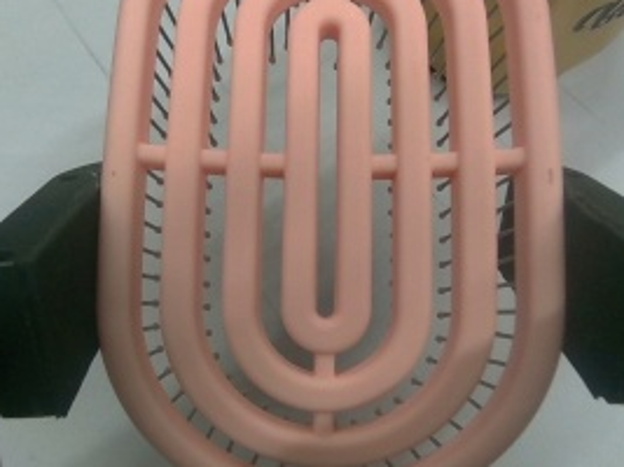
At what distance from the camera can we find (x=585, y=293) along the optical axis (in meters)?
0.07

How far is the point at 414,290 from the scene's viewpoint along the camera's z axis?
0.249 ft

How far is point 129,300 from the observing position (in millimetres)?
77

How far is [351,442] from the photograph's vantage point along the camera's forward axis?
0.253 ft

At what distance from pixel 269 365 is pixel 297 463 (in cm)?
1.6

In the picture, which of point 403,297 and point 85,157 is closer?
point 403,297

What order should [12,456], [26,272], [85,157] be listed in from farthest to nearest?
[85,157]
[12,456]
[26,272]

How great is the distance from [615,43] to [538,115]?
0.14 m

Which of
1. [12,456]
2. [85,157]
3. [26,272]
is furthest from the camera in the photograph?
[85,157]

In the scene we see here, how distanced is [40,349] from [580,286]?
0.07 m

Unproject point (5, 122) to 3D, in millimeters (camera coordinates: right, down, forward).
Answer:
(-104, -38, 167)

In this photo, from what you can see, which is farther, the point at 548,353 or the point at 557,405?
the point at 557,405

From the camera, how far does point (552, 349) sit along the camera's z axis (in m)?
0.07

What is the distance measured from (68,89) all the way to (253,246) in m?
0.13

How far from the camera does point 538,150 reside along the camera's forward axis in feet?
0.25

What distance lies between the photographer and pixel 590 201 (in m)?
0.07

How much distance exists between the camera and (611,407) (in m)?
0.14

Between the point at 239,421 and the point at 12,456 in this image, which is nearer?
the point at 239,421

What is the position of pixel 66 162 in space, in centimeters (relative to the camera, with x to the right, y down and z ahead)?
(-8.0, -2.3, 16.1)

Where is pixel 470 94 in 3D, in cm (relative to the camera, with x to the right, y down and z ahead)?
(2.4, -2.2, 7.9)

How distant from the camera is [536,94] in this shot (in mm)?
77

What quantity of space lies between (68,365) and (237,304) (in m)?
0.03

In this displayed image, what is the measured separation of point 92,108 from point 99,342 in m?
0.12
